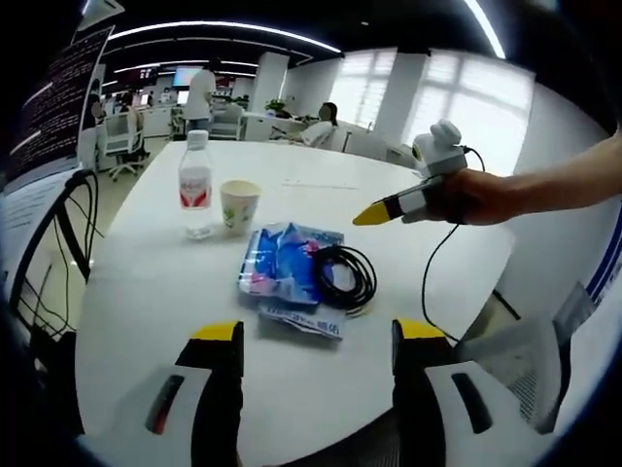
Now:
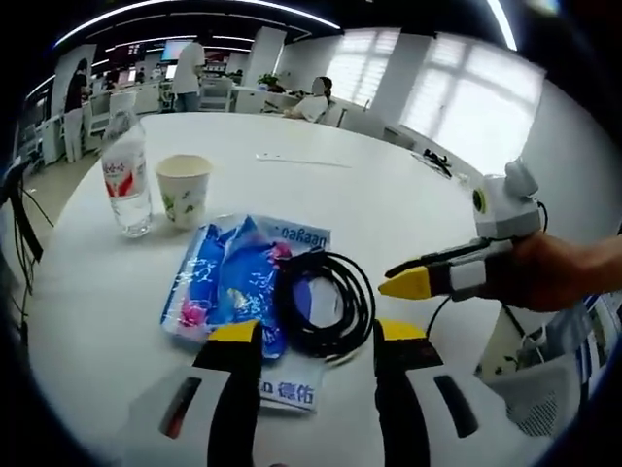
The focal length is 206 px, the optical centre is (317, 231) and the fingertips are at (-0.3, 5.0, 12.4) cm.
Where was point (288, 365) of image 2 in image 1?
[322, 312]
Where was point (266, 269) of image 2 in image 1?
[303, 257]
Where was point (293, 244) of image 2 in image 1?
[319, 242]
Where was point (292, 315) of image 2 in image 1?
[323, 284]
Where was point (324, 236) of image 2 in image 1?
[339, 238]
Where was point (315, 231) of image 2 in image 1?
[333, 234]
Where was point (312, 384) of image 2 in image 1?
[338, 324]
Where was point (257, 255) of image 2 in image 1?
[296, 249]
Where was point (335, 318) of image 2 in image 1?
[350, 287]
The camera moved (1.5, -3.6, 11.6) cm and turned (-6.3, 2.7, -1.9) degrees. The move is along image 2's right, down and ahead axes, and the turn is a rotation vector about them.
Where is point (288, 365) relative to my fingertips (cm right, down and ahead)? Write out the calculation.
Match in image 1: (322, 312)
Lens distortion: too large to triangulate
Depth ≈ 14.6 cm
Right of the camera ≈ -2.5 cm
Down from the camera ≈ 11.2 cm
From the fingertips = (right, down, depth) − fingertips = (-2.5, 11.2, 14.6) − (-0.3, 5.0, 12.4) = (-2.2, 6.2, 2.2) cm
Is that point where the fingertips would close? no
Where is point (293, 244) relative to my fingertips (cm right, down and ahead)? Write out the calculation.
Match in image 1: (319, 242)
Lens distortion: small
Corrected for the turn = (319, 242) rotated by (6.3, -2.7, 1.9) degrees = (309, 219)
Disparity in y = 219 − 244 = -25 px
Pixels from centre = 219 − 231 = -12 px
Depth = (focal length × move down − pixels from centre × move ahead) / disparity = (206 × (-3.6) − (-12) × 11.6) / (-25) = (-741.6 − (-139.2)) / (-25) = -602.4 / (-25) = 24.1 cm
Right of the camera = (x − centre x) × depth / focal length = (293 − 317) × 24.1 / 206 = -2.8 cm
Down from the camera = (y − centre y) × depth / focal length = (244 − 231) × 24.1 / 206 = 1.5 cm
From the fingertips = (right, down, depth) − fingertips = (-2.8, 1.5, 24.1) − (-0.3, 5.0, 12.4) = (-2.5, -3.5, 11.7) cm
Is that point where the fingertips would close? no
